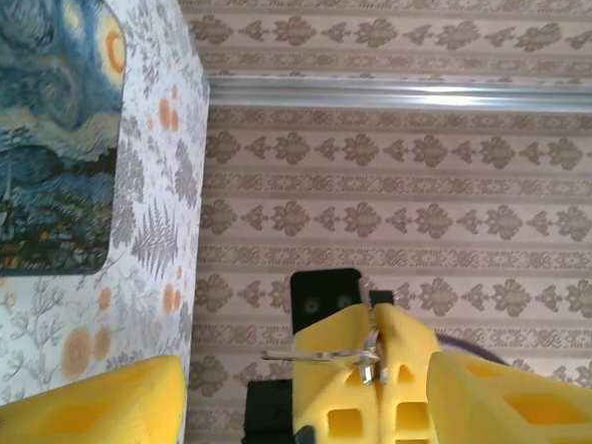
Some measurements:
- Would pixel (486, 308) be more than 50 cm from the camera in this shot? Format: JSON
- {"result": true}
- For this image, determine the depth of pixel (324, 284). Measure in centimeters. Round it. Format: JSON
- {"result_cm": 22}
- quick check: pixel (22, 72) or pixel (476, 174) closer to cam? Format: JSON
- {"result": "pixel (22, 72)"}
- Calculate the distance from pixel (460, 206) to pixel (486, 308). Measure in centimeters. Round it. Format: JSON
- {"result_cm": 19}
